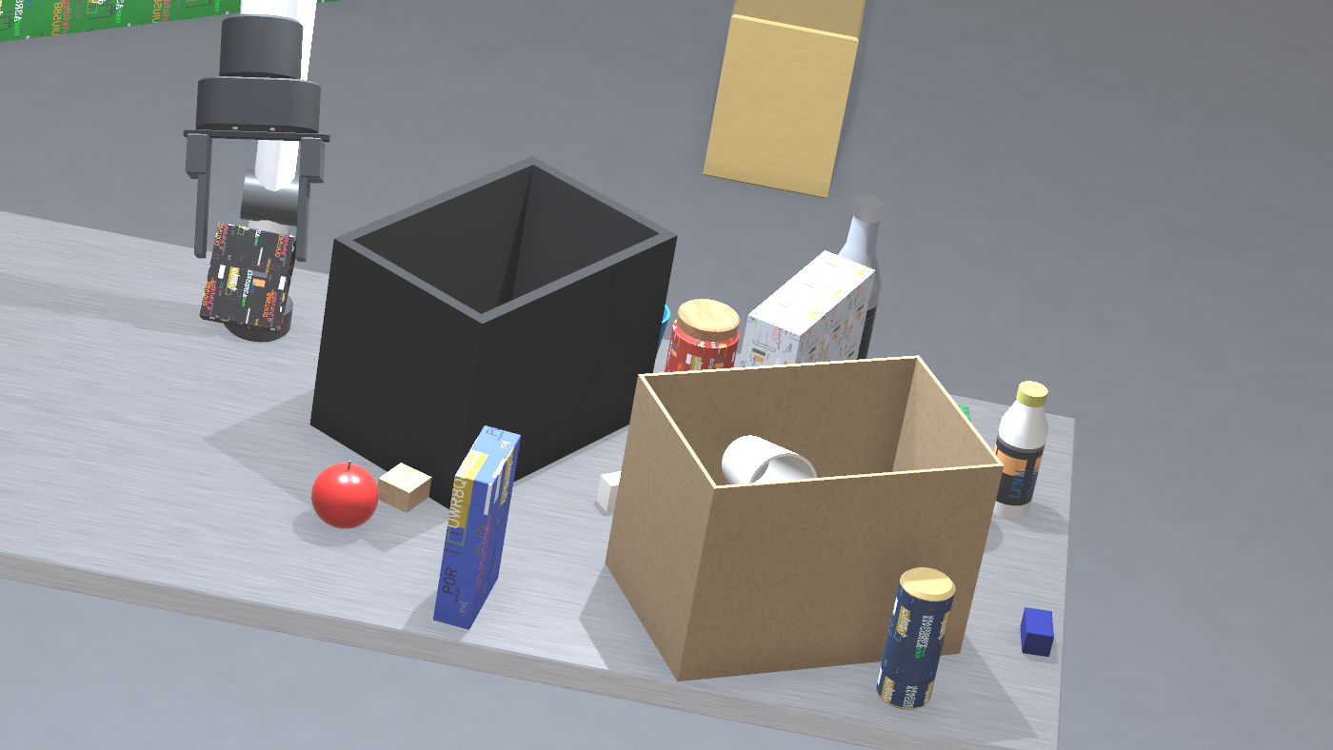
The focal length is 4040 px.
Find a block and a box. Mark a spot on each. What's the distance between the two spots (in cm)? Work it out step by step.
Block: pixel (404, 487), depth: about 400.7 cm
Box: pixel (248, 278), depth: about 364.5 cm
Offset in the image plane: about 23.1 cm
Depth offset = 400.7 - 364.5 = 36.2 cm
Total distance = sqrt(offset in the image plane^2 + depth offset^2) = sqrt(23.1^2 + 36.2^2) = 42.9 cm
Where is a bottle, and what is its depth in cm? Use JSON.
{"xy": [1021, 449], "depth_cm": 413.8}
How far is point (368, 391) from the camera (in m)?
4.051
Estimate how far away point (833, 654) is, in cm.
389.1
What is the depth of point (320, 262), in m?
6.149
